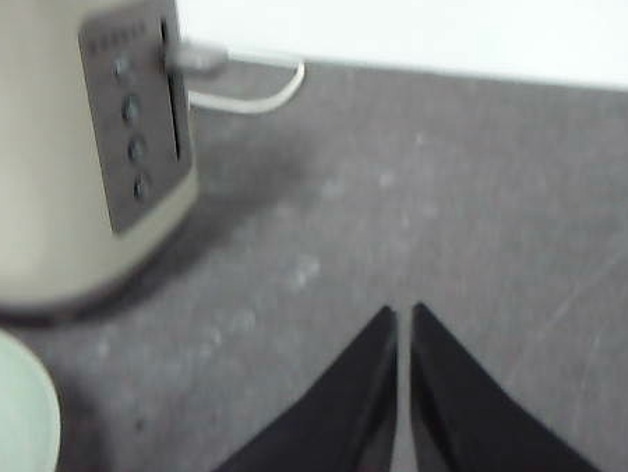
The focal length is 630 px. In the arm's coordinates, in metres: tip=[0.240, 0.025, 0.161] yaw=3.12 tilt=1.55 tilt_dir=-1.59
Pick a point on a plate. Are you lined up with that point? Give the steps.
Plate: at (3, 412)
Going straight down, the gripper lands: below the image
Error right in the image ≈ -0.168 m
Error up in the image ≈ 0.106 m
Image right, in the arm's axes = (cos(yaw), sin(yaw)) = (cos(3.12), sin(3.12)) = (-1.000, 0.022)
Image up, in the arm's axes = (-sin(yaw), cos(yaw)) = (-0.022, -1.000)
Move = error right * image right + error up * image up = -0.168 * (-1.000, 0.022) + 0.106 * (-0.022, -1.000) = (0.166, -0.110) m
Target = tip + move = (0.240, 0.025) + (0.166, -0.110) = (0.406, -0.085) m
Length of the move = sqrt(0.166^2 + (-0.110)^2) = 0.199 m
Lined up (within 0.02 m)? 0.199 >= 0.02, so no
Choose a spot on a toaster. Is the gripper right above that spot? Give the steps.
Toaster: at (71, 171)
Going straight down, the gripper lands: below the image
Error right in the image ≈ -0.150 m
Error up in the image ≈ 0.164 m
Image right, in the arm's axes = (cos(yaw), sin(yaw)) = (cos(3.12), sin(3.12)) = (-1.000, 0.022)
Image up, in the arm's axes = (-sin(yaw), cos(yaw)) = (-0.022, -1.000)
Move = error right * image right + error up * image up = -0.150 * (-1.000, 0.022) + 0.164 * (-0.022, -1.000) = (0.146, -0.167) m
Target = tip + move = (0.240, 0.025) + (0.146, -0.167) = (0.386, -0.142) m
Length of the move = sqrt(0.146^2 + (-0.167)^2) = 0.222 m
Lined up (within 0.02 m)? 0.222 >= 0.02, so no
